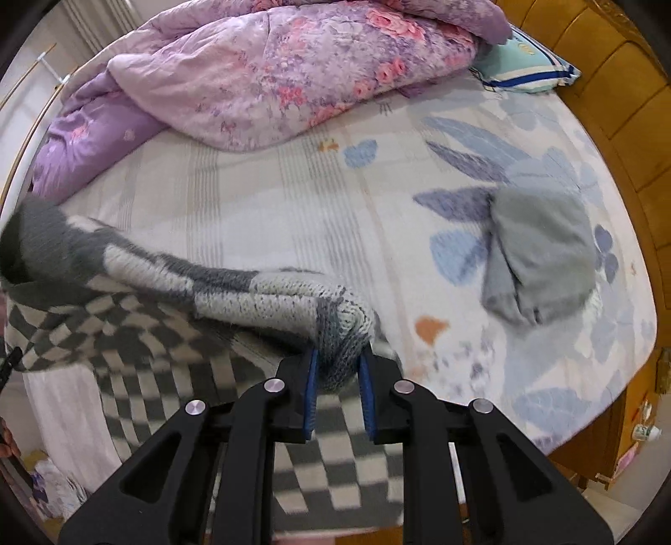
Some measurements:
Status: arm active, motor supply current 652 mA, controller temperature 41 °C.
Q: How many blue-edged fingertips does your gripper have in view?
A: There are two.
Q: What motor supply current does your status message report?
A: The motor supply current is 652 mA.
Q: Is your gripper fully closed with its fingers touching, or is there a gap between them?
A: Partly open, with a gap
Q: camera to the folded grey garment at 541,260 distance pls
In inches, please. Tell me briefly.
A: Its depth is about 12.6 inches.
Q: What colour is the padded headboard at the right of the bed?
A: Golden brown
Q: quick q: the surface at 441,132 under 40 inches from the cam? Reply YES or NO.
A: YES
